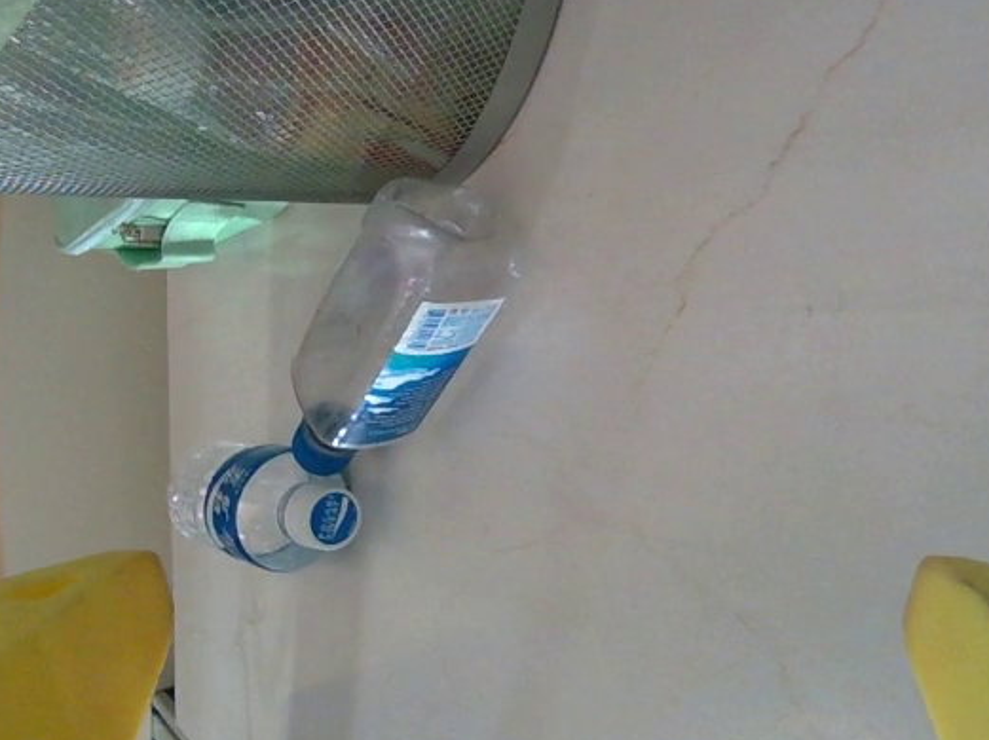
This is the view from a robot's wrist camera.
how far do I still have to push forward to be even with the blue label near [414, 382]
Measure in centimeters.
About 18.9 cm along the axis.
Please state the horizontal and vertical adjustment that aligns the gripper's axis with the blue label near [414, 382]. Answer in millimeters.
Move the gripper 49 mm left and 84 mm down.
